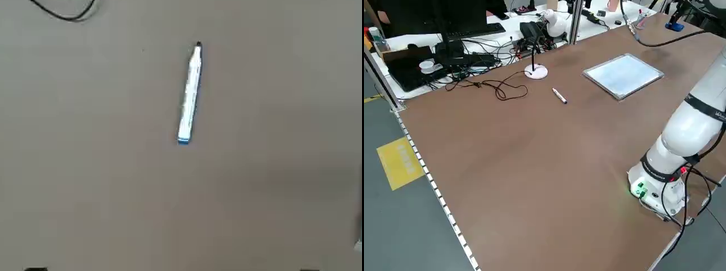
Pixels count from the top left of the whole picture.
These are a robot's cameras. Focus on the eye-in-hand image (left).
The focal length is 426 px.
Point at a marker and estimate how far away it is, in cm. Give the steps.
Location: (191, 94)
Edge pixels: (182, 144), (199, 42)
Size in pixels = √((199 − 182)² + (144 − 42)²) = 103 px
Real size ≈ 13.6 cm
Distance from the camera = focal length × real size ÷ size in pixels = 426 × 13.6 ÷ 103 = 56.2 cm
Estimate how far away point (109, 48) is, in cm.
56.1
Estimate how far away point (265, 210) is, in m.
0.598
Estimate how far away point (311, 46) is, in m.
0.565
